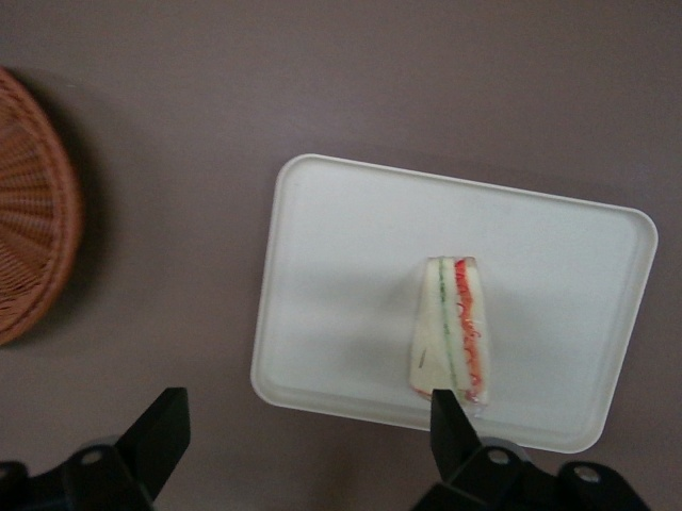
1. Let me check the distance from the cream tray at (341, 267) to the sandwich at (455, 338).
14 centimetres.
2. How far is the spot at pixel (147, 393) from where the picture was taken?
45 centimetres.
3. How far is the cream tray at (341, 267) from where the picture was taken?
42 centimetres.
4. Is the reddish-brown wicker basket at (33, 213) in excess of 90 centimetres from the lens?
No.
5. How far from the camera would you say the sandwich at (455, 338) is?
42 centimetres.
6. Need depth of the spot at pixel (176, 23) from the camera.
39 centimetres.
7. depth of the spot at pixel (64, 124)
41 centimetres.
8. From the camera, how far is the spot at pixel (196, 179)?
41 centimetres.
